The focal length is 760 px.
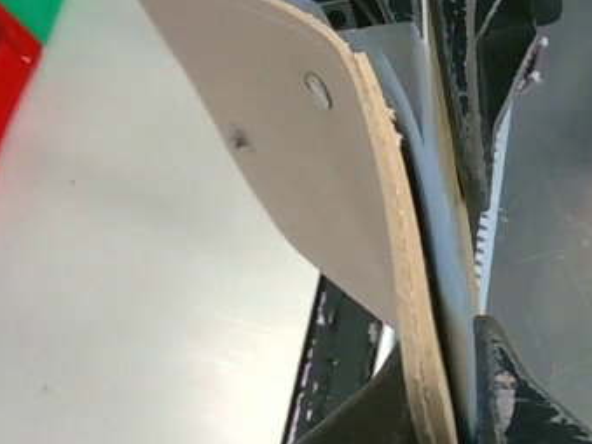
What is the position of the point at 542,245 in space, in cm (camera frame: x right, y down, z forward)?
(20.6, 2.0, 61.0)

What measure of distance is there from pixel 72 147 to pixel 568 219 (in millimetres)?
389

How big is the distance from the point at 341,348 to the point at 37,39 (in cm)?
28.0

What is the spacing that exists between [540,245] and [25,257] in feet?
1.240

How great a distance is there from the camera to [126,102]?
0.561m

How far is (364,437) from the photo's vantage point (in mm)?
89

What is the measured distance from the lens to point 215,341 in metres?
0.513

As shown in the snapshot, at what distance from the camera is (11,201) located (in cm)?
51.5

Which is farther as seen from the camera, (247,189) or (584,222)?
(584,222)

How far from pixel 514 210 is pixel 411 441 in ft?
1.816

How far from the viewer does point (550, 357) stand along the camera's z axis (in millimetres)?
572

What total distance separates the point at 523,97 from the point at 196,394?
1.262 feet

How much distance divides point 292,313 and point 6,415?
0.582 ft

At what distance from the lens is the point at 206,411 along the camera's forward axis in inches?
19.51

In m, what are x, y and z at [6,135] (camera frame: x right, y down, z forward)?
(-0.169, -0.051, 0.503)

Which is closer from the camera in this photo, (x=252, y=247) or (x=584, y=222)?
(x=252, y=247)

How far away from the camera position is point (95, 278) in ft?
1.671

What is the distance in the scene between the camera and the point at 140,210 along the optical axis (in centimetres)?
53.4

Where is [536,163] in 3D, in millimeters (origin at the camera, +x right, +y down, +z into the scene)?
(211, -52, 641)

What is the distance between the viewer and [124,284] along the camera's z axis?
513 millimetres
